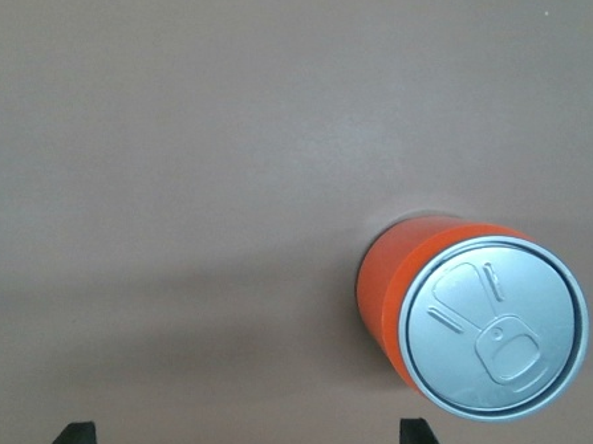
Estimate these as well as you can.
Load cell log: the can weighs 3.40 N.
[request] how about the point at (x=76, y=195), is it farther than 90 centimeters from the camera
[reply] no
[request] what is distance of the point at (x=434, y=412) to the camera
(Unit: cm)
[reply] 66 centimeters
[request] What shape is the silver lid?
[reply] The silver lid is round.
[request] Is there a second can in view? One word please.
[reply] No
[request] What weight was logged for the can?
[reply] The can's logged weight is 3.40 N.
[request] Could you estimate how far the point at (x=354, y=264) is from the camera? (Unit: cm)
[reply] 65 centimeters
[request] From where this photo was taken, how far away is the orange can at (x=472, y=320)? (Unit: cm)
[reply] 45 centimeters
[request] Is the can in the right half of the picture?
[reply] Yes, it's on the right.
